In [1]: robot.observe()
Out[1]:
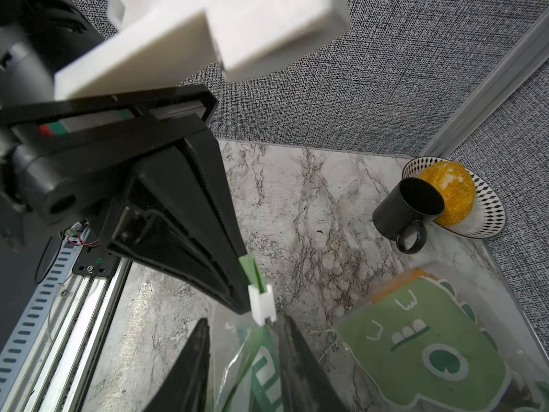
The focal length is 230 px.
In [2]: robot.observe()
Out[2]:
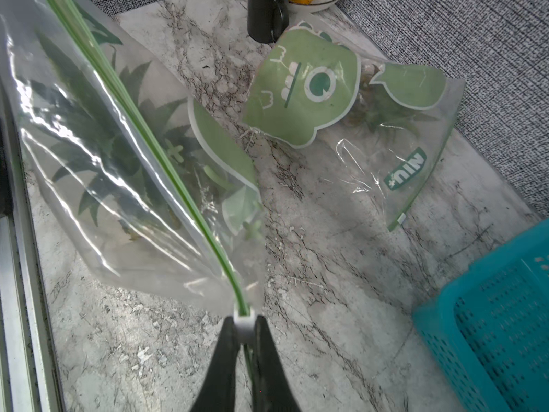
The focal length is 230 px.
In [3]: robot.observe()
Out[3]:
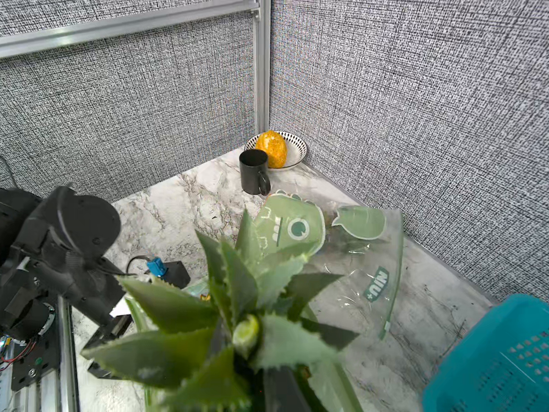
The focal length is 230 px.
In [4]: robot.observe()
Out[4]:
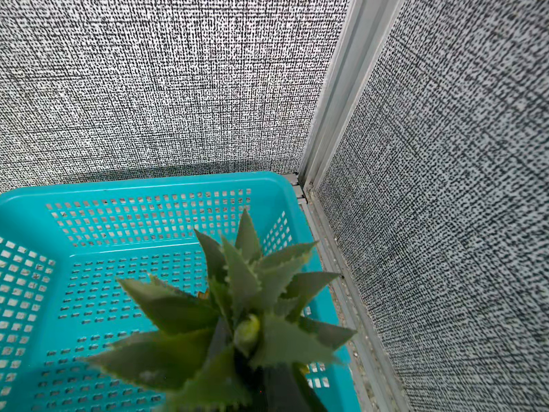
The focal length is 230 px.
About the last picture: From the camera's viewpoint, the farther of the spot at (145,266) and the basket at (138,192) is the spot at (145,266).
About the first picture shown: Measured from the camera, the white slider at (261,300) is 9.9 cm away.
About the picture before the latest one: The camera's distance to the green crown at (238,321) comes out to 8.1 cm.
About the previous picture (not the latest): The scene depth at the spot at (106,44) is 49.6 cm.
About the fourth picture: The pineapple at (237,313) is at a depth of 7.8 cm.
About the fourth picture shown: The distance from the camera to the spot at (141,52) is 25.2 cm.
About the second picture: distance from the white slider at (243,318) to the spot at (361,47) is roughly 58.9 cm
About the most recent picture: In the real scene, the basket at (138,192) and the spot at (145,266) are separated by 10.8 cm, point to point.
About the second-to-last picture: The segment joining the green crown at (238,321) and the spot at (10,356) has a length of 60.1 cm.
